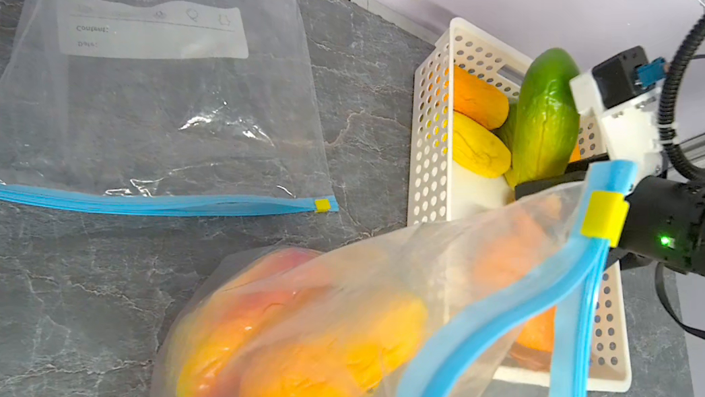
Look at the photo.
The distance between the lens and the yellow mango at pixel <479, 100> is 51.9 centimeters.
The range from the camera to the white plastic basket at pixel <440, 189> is 43.8 centimeters.
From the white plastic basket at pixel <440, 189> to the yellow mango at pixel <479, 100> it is 13.9 centimeters.
